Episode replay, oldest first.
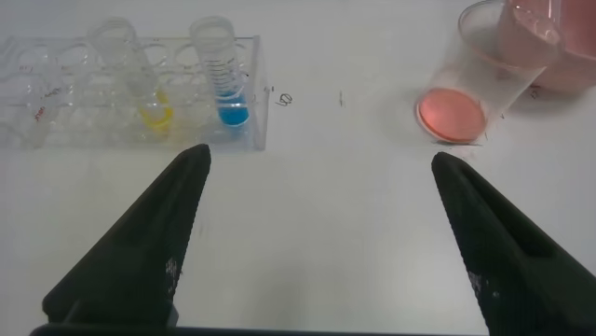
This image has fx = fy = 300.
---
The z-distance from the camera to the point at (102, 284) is 0.066m.
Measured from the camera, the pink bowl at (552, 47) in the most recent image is 0.274m away.
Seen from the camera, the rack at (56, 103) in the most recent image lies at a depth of 0.305m.
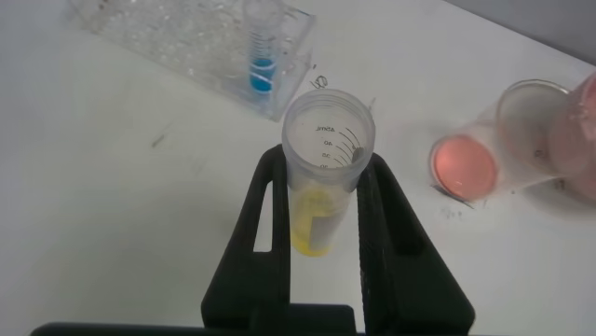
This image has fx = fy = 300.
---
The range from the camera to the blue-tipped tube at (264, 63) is 0.263m.
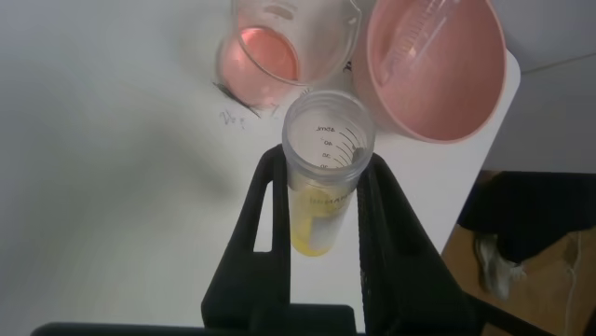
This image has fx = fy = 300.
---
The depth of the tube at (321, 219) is 0.129m.
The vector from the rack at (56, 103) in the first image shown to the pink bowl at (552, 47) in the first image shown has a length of 0.481m.
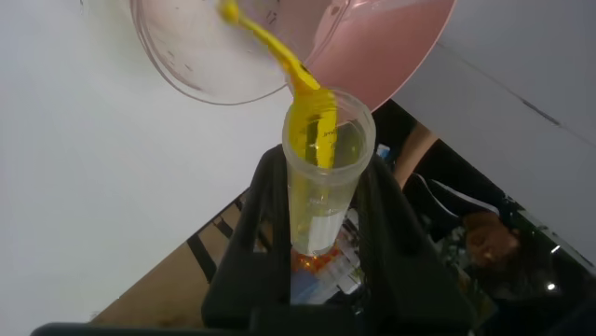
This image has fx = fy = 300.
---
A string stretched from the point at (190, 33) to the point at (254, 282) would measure 0.182m.
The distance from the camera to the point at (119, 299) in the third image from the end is 0.264m.
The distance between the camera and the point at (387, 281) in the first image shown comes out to 0.248m.
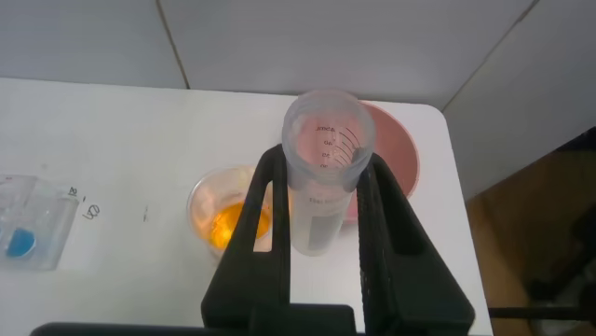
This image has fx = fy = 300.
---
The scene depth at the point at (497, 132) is 0.589m.
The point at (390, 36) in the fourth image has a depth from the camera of 0.269m.
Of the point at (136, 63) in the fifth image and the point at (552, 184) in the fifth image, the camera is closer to the point at (136, 63) in the fifth image.
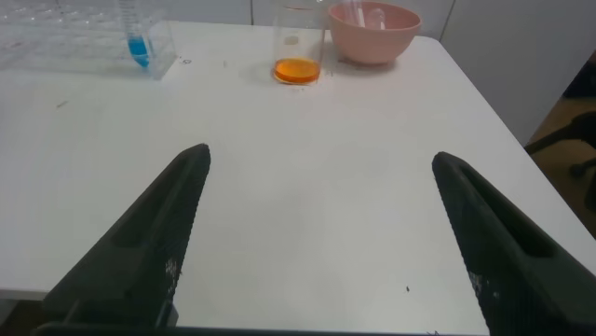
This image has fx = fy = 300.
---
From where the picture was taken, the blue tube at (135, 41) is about 0.418m away.
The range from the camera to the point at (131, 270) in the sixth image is 0.067m.
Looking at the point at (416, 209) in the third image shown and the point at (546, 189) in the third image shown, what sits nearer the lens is the point at (416, 209) in the third image shown.
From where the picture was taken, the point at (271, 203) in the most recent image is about 0.286m away.
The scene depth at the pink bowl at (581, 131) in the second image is 0.263m.
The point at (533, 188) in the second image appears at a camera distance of 0.322m.
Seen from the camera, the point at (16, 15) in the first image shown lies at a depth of 0.406m.
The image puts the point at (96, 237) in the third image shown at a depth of 0.240m.
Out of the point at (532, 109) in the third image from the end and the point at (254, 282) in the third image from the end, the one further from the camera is the point at (532, 109) in the third image from the end.
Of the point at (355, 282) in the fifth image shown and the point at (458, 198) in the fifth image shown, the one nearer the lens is the point at (355, 282) in the fifth image shown.
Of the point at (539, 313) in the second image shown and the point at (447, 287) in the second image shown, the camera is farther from the point at (539, 313) in the second image shown.
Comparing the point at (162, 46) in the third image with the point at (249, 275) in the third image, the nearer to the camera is the point at (249, 275) in the third image.
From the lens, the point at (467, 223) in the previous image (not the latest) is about 0.384m away.
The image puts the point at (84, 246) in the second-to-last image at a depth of 0.341m.
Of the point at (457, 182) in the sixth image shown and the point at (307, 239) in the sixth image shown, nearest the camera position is the point at (457, 182) in the sixth image shown.
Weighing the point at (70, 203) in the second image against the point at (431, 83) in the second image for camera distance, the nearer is the point at (70, 203) in the second image.
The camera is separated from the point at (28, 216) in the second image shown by 0.280m.
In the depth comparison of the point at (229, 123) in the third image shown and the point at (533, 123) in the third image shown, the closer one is the point at (229, 123) in the third image shown.
